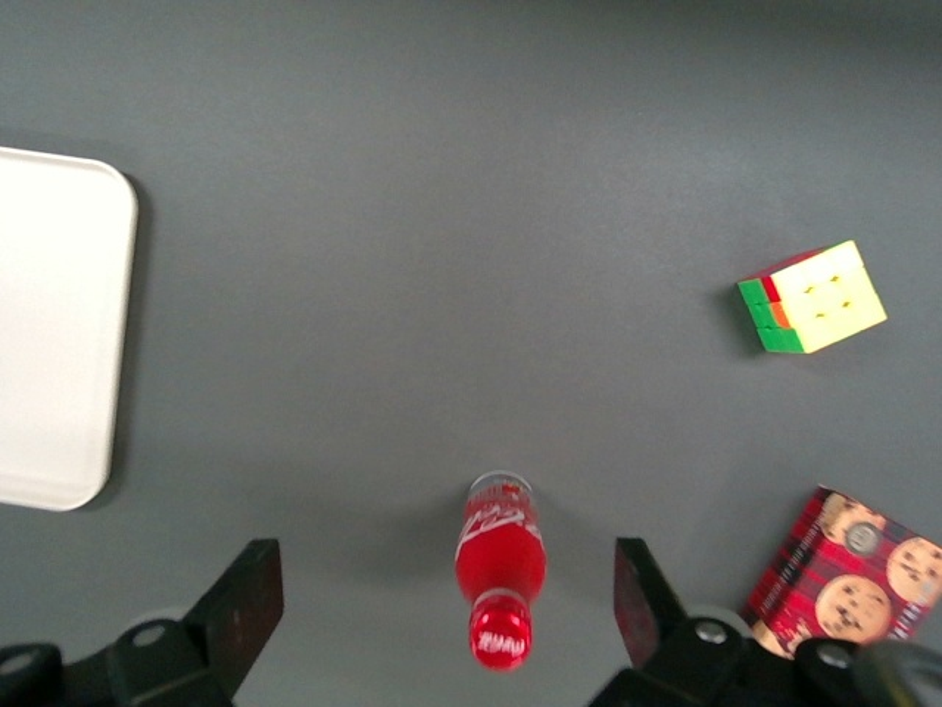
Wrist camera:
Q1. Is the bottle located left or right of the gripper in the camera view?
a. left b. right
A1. b

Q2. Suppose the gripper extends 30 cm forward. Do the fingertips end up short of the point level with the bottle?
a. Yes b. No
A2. b

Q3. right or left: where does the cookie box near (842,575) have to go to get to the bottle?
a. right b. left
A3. b

